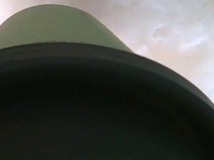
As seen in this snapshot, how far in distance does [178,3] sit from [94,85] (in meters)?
0.17

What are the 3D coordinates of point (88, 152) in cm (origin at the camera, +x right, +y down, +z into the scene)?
(-0.3, 1.2, 5.6)

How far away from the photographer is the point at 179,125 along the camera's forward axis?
75 millimetres

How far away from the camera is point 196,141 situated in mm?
77

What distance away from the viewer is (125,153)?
58 mm

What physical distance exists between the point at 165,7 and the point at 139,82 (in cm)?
16.6

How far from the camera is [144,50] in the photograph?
0.23 meters

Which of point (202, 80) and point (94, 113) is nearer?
point (94, 113)

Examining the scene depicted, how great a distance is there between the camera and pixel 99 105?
0.216ft

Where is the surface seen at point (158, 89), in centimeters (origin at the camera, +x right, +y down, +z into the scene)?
(1.0, 0.2, 6.9)

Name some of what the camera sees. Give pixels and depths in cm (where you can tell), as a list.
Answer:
- black lid (57, 134): 5.8 cm
- olive-green cup (48, 32)

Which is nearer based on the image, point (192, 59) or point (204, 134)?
point (204, 134)

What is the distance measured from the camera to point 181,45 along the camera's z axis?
0.764 feet

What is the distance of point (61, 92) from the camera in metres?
0.07

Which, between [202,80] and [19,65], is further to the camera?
[202,80]

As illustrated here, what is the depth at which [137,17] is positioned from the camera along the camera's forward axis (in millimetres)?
223

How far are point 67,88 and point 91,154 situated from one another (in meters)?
0.02
